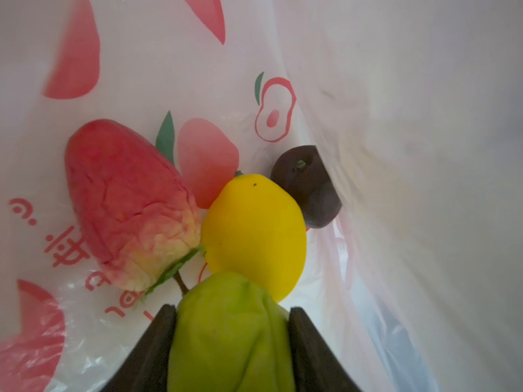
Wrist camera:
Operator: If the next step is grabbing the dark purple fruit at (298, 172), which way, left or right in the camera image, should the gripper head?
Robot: right
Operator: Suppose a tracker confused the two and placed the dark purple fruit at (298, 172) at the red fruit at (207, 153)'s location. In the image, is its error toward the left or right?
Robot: left
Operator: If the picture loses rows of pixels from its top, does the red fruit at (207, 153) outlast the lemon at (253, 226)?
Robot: no
